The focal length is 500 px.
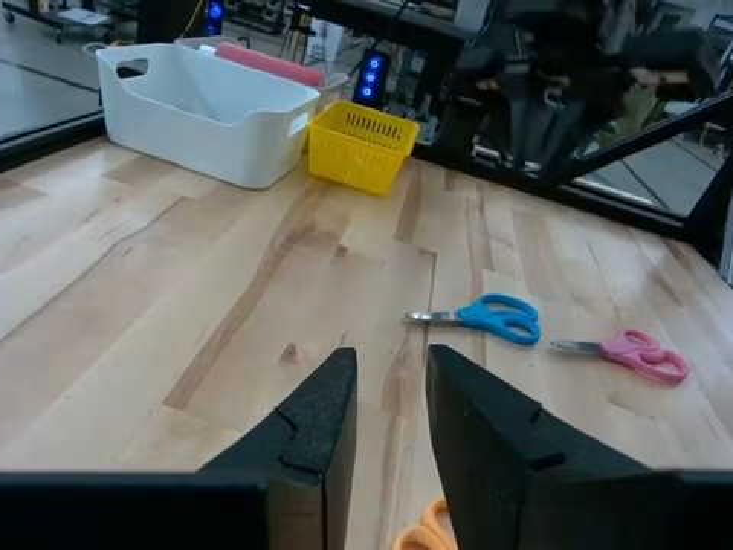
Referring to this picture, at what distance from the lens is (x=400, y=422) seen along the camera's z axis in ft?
0.925

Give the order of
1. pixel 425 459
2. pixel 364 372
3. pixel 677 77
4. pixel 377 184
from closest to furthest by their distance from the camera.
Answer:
pixel 425 459
pixel 364 372
pixel 677 77
pixel 377 184

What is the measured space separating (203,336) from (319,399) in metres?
0.239

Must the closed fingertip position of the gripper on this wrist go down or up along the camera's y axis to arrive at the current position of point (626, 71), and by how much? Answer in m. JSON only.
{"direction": "up", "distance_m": 0.165}

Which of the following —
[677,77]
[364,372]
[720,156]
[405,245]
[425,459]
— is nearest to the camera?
[425,459]

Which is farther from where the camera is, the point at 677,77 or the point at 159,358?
the point at 677,77

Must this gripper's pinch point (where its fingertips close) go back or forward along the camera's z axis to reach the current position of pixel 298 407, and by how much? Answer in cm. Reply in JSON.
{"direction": "back", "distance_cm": 3.5}

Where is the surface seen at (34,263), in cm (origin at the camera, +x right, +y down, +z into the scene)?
(-21.5, -0.7, 30.9)

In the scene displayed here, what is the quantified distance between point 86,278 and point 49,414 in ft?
0.363

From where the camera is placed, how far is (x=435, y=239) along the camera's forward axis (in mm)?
502

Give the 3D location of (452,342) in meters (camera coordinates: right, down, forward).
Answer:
(0.062, 0.049, 0.359)

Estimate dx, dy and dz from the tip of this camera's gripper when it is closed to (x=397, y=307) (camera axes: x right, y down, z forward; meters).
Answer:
(0.018, 0.005, 0.269)

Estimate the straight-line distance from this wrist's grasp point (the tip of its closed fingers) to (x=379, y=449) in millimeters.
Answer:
169

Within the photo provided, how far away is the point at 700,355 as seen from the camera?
444 millimetres

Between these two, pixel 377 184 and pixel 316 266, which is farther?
pixel 377 184

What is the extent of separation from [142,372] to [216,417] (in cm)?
5.0

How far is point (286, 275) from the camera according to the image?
1.232 ft

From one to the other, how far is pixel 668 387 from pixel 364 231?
0.281 m

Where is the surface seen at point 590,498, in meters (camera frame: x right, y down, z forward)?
(0.021, 0.021, 0.047)

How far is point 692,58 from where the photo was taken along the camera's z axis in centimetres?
32.8

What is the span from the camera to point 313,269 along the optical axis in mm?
392

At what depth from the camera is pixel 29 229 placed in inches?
13.23

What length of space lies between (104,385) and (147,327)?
0.050m

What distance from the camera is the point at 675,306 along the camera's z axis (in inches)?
20.41

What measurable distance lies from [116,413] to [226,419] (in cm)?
5.3

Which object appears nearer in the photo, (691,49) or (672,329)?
(691,49)

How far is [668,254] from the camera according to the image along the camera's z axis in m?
0.647
